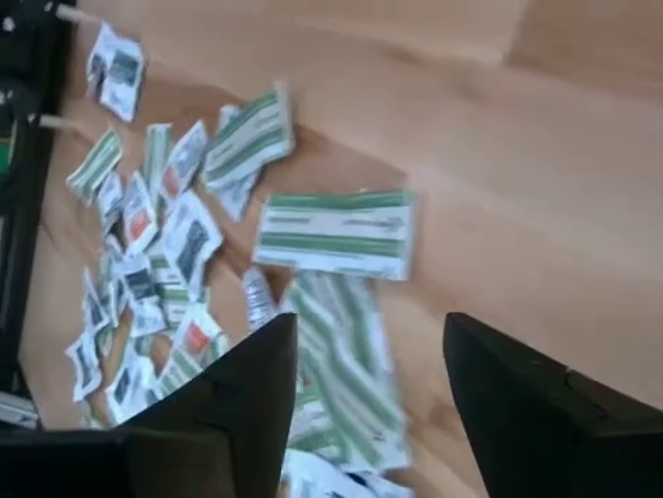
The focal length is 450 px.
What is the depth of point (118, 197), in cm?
35.7
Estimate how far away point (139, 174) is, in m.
0.331
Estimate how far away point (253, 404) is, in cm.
6.7
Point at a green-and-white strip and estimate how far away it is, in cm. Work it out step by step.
Position in the image: (337, 234)
Endpoints: (331, 272), (338, 195)
Size in the image = √((338 - 331)² + (272 - 195)²) = 77 px
Physical size ≈ 3.4 cm
Depth = focal length · physical size / size in the image = 450 · 3.4 / 77 = 19.9 cm
